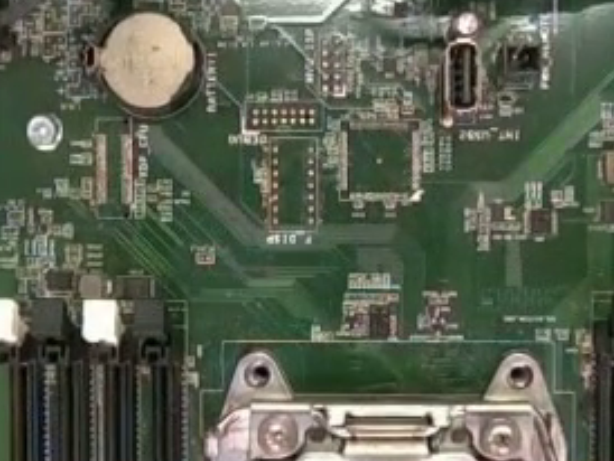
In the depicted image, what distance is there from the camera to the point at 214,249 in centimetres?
19.2

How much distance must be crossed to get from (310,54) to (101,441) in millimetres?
94

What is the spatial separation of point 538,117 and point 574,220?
0.02m

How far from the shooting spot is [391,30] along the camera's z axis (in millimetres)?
192

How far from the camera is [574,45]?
189 millimetres

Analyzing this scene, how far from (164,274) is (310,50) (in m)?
0.06

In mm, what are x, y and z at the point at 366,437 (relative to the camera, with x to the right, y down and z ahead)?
(12, 43, 182)

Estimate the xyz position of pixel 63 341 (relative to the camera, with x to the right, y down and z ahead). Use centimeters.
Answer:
(-4.9, 2.3, 18.0)

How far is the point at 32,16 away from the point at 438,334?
0.11 m

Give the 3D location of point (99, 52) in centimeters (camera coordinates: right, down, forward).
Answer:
(-4.3, -3.7, 19.0)

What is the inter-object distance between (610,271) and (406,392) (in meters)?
0.05

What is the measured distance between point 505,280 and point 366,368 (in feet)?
0.12

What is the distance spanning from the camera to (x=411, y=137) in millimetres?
191

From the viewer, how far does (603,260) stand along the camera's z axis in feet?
0.61

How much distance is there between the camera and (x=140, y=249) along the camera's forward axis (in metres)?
0.19

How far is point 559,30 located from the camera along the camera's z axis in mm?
190

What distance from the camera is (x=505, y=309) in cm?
18.7

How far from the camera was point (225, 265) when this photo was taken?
192 mm
